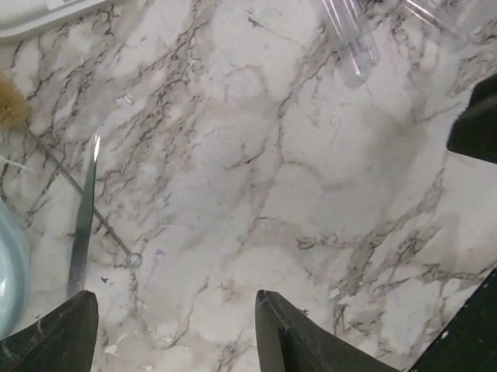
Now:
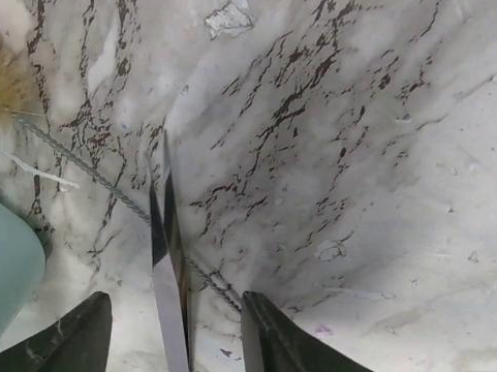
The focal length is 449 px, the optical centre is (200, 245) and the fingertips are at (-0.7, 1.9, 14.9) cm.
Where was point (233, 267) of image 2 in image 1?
[114, 216]
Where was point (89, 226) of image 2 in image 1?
[32, 195]
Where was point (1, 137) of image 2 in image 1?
out of view
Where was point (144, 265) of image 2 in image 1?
[61, 219]
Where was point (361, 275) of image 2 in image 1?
[176, 215]
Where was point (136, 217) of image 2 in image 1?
[64, 187]
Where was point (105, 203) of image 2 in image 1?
[47, 179]
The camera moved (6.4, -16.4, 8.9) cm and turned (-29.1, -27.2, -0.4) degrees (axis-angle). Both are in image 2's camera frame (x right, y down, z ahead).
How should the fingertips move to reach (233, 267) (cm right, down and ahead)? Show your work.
Same point in image 1: (114, 216)
Lens distortion: small
Corrected for the turn = (114, 216) rotated by (29.1, 27.2, 0.4) degrees = (343, -54)
Parallax in y = -54 - 267 = -321 px
Pixels from centre = -54 - 245 = -299 px
Depth = (focal length × move down - pixels from centre × move ahead) / parallax = (449 × (-16.4) - (-299) × 8.9) / (-321) = (-7363.6 - (-2661.1)) / (-321) = -4702.5 / (-321) = 14.6 cm
Right of the camera = (x - centre x) × depth / focal length = (233 - 200) × 14.6 / 449 = 1.1 cm
Down from the camera = (y - centre y) × depth / focal length = (267 - 245) × 14.6 / 449 = 0.7 cm
From the fingertips = (right, down, depth) - fingertips = (1.1, 0.7, 14.6) - (-0.7, 1.9, 14.9) = (1.8, -1.2, -0.3) cm
Between the fingers? maybe
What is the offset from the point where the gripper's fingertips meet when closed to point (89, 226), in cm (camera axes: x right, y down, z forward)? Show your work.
Same point in image 1: (32, 195)
Lens distortion: small
Corrected for the turn = (32, 195) rotated by (29.1, 27.2, 0.4) degrees = (248, -67)
Parallax in y = -67 - 226 = -293 px
Pixels from centre = -67 - 245 = -312 px
Depth = (focal length × move down - pixels from centre × move ahead) / parallax = (449 × (-16.4) - (-312) × 8.9) / (-293) = (-7363.6 - (-2776.8)) / (-293) = -4586.8 / (-293) = 15.7 cm
Right of the camera = (x - centre x) × depth / focal length = (89 - 200) × 15.7 / 449 = -3.9 cm
Down from the camera = (y - centre y) × depth / focal length = (226 - 245) × 15.7 / 449 = -0.7 cm
From the fingertips = (right, down, depth) - fingertips = (-3.9, -0.7, 15.7) - (-0.7, 1.9, 14.9) = (-3.2, -2.6, 0.8) cm
Between the fingers? no
